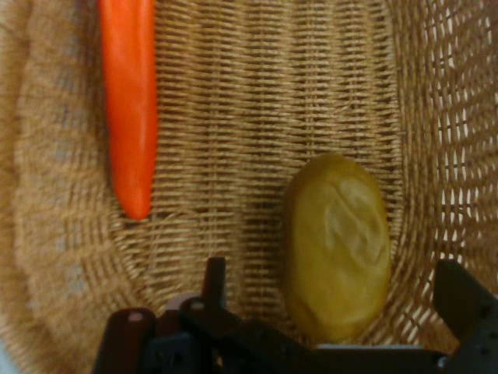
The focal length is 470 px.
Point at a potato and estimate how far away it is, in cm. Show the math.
Location: (336, 245)
Edges: (283, 248), (390, 248)
Apparent size = 390 - 283 = 107 px
True size ~ 5.1 cm
Depth = focal length * true size / apparent size = 470 * 5.1 / 107 = 22.4 cm
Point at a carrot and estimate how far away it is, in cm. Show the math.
Location: (131, 100)
Edges: (107, 110), (157, 108)
Apparent size = sqrt((157 - 107)**2 + (110 - 108)**2) = 50 px
True size ~ 2.5 cm
Depth = focal length * true size / apparent size = 470 * 2.5 / 50 = 23.5 cm
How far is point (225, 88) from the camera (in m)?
0.274
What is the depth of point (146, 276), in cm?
25.4
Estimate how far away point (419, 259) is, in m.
0.262
